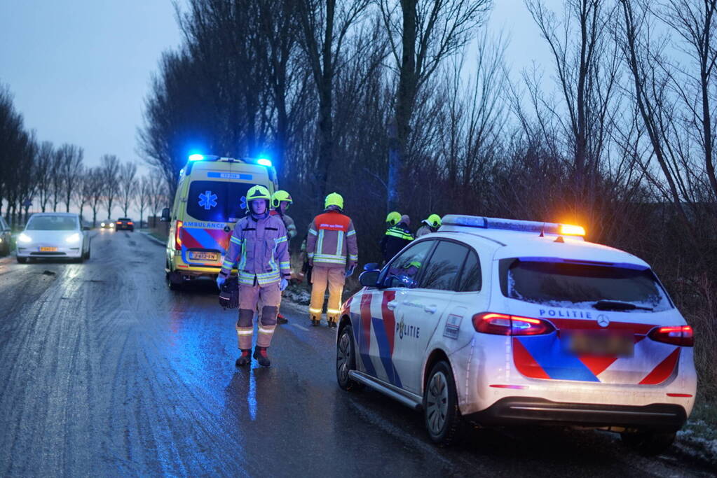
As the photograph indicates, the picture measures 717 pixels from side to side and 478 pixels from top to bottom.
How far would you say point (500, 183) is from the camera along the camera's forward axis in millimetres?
14133

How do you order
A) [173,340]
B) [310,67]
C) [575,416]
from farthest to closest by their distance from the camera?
[310,67]
[173,340]
[575,416]

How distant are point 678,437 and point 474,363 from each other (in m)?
1.88

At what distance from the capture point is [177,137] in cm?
5356

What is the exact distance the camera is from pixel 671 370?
5.88 meters

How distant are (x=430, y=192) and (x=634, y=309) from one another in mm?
12740

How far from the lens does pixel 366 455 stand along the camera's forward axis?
5957 millimetres

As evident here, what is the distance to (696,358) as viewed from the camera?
8547 mm

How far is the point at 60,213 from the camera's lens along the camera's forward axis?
96.9 ft

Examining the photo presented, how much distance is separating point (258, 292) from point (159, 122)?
169 ft

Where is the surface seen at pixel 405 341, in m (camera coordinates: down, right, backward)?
(0.81, 0.37, -6.92)

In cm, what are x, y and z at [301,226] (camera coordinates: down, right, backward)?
(-45, -202, -3128)

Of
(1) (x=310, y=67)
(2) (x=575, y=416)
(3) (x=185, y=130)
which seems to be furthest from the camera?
(3) (x=185, y=130)

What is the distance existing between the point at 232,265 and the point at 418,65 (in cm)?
1201

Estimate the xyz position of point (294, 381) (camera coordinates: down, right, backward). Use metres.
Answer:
(1.41, -0.63, -8.73)

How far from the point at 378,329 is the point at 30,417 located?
2886 mm

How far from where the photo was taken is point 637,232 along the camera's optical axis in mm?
11328

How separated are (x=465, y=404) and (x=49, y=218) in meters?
25.2

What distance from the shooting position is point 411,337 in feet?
22.3

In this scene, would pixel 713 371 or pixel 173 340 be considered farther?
pixel 173 340

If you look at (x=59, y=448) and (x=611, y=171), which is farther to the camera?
(x=611, y=171)

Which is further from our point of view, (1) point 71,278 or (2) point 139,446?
(1) point 71,278

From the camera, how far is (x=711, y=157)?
991 centimetres
